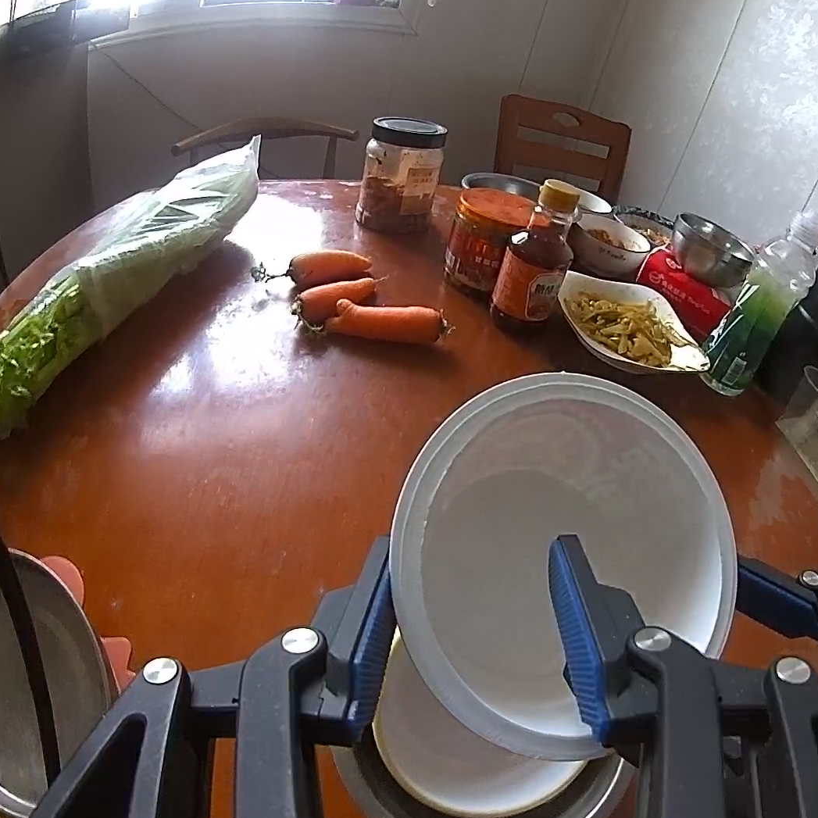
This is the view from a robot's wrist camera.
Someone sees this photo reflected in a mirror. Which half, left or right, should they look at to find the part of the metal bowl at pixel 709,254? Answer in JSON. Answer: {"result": "left"}
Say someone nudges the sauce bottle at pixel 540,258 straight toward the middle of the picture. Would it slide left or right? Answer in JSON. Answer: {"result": "left"}
